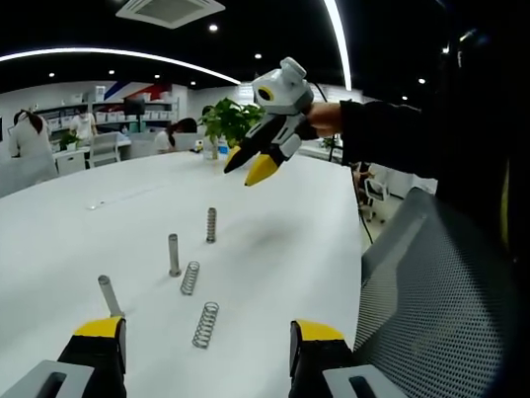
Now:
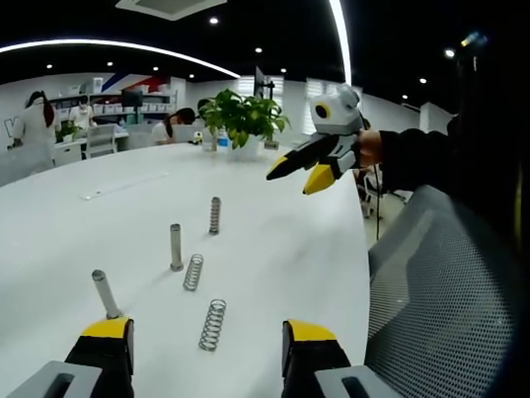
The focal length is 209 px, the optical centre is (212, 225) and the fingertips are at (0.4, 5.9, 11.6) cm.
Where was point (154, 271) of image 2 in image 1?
[155, 276]
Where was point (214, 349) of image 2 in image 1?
[206, 346]
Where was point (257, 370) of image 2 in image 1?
[255, 372]
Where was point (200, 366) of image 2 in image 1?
[194, 362]
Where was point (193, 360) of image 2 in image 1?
[188, 357]
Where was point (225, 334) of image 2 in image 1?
[217, 333]
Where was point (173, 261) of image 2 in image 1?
[171, 267]
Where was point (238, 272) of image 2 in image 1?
[232, 277]
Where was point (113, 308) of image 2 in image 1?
[116, 310]
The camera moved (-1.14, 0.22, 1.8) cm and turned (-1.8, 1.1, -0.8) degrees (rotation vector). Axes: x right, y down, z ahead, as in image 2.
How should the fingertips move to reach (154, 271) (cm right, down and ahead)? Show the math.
Same point in image 1: (155, 276)
Lens distortion: small
With the camera's turn undone = (155, 276) rotated by (1.8, -1.1, 0.8) degrees = (150, 269)
Shift in x = 150 − 154 = -4 px, too small to triangulate
Depth ≈ 24.2 cm
Right of the camera ≈ -7.1 cm
Down from the camera ≈ 5.5 cm
From the fingertips = (right, down, depth) − fingertips = (-7.1, 5.5, 24.2) − (0.4, 5.9, 11.6) = (-7.5, -0.4, 12.6) cm
Would the fingertips close on that exact spot? no
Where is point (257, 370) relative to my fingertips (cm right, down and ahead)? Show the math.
Same point in image 1: (255, 372)
Lens distortion: too large to triangulate
Depth ≈ 13.7 cm
Right of the camera ≈ 3.6 cm
Down from the camera ≈ 11.8 cm
From the fingertips = (right, down, depth) − fingertips = (3.6, 11.8, 13.7) − (0.4, 5.9, 11.6) = (3.2, 5.9, 2.1) cm
Would the fingertips close on that exact spot? no
